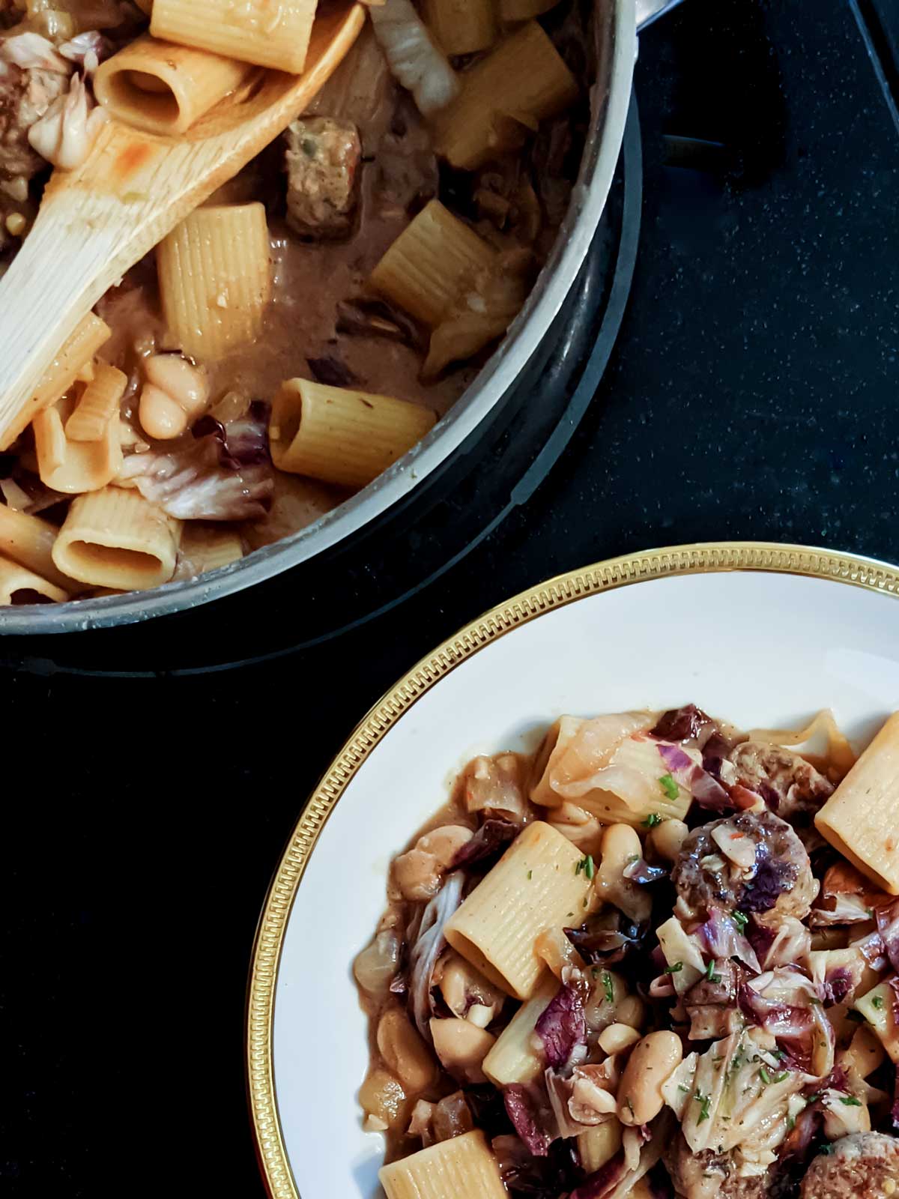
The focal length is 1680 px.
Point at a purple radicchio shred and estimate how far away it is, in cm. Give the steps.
Location: (210, 470)
Endpoints: (120, 477), (269, 457)
Size in the image = √((269 - 120)² + (477 - 457)²) = 150 px
True size ≈ 3.8 cm
Distance = focal length × true size / size in the image = 1680 × 3.8 / 150 = 42.6 cm
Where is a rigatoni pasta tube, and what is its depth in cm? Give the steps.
Location: (521, 908)
Endpoints: (483, 974), (562, 836)
Size in the image = √((562 - 483)² + (974 - 836)²) = 159 px
True size ≈ 4.1 cm
Distance = focal length × true size / size in the image = 1680 × 4.1 / 159 = 43.3 cm
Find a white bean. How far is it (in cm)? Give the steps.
Location: (647, 1077)
Endpoints: (627, 1124), (668, 1033)
Size in the image = √((668 - 627)² + (1124 - 1033)²) = 100 px
True size ≈ 2.4 cm
Distance = focal length × true size / size in the image = 1680 × 2.4 / 100 = 40.3 cm
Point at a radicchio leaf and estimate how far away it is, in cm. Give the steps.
Location: (431, 947)
Endpoints: (419, 1030), (449, 874)
Size in the image = √((449 - 419)² + (1030 - 874)²) = 159 px
True size ≈ 4.1 cm
Distance = focal length × true size / size in the image = 1680 × 4.1 / 159 = 43.3 cm
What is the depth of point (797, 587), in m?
0.44
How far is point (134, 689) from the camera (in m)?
0.46
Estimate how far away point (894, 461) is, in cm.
46.0
